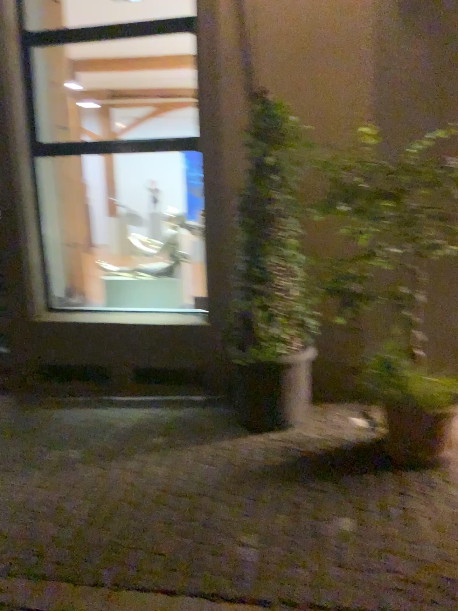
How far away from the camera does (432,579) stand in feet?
6.76

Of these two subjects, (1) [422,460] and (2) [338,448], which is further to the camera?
(2) [338,448]

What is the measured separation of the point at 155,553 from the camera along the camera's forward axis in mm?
2324

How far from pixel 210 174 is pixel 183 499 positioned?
7.12ft

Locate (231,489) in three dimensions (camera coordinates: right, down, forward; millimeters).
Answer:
(18, 1033, 2758)

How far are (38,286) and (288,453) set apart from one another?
97.5 inches

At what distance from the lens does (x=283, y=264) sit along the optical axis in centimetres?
326

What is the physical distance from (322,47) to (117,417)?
9.75 ft

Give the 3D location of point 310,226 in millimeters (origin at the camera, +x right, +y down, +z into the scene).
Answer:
(576, -505, 3566)

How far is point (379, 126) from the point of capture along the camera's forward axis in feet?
11.2

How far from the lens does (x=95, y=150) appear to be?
3.94 metres

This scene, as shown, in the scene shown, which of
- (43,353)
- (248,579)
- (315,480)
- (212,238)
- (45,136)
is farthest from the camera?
(43,353)

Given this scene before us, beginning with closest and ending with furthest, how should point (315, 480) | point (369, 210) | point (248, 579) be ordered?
point (248, 579)
point (369, 210)
point (315, 480)

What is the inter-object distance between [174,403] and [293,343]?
116 centimetres

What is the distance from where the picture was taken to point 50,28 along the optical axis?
4.04 m

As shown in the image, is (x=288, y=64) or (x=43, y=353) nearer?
(x=288, y=64)

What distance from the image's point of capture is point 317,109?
11.7 ft

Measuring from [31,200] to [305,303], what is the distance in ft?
7.97

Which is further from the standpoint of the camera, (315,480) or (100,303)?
(100,303)

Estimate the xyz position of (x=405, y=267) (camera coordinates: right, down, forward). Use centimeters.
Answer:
(120, -21, 343)

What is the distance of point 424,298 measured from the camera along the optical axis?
354 centimetres

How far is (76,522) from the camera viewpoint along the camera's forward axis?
257 centimetres

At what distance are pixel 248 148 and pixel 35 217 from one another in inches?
72.9
